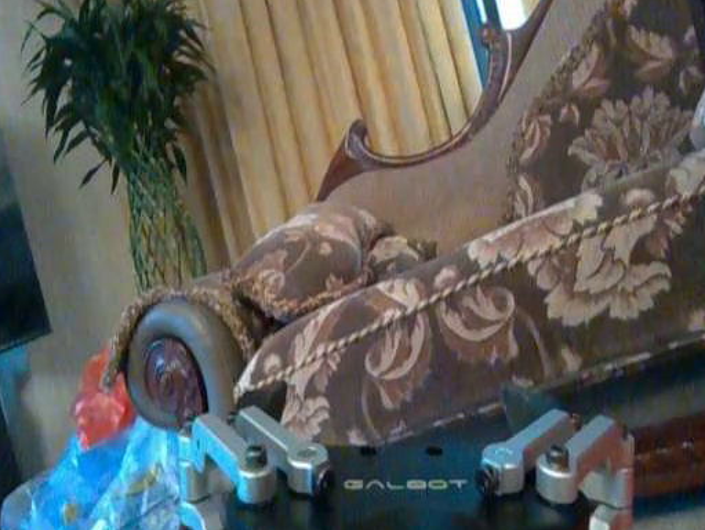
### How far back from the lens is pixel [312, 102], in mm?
around 2552 millimetres

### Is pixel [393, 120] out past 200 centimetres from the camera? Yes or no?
yes

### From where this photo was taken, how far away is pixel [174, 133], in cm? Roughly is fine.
around 224 centimetres

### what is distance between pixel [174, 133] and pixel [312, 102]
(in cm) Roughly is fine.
around 76 centimetres

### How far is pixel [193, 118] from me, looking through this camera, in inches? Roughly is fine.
around 109 inches

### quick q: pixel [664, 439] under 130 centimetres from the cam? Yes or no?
yes

